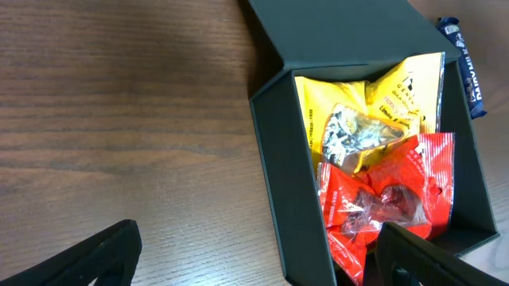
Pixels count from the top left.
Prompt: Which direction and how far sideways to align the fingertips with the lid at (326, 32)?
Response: 0.060 meters right

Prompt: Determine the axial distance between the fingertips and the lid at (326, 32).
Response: 0.168 meters

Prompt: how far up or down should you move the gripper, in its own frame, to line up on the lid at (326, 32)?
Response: 0.061 meters up

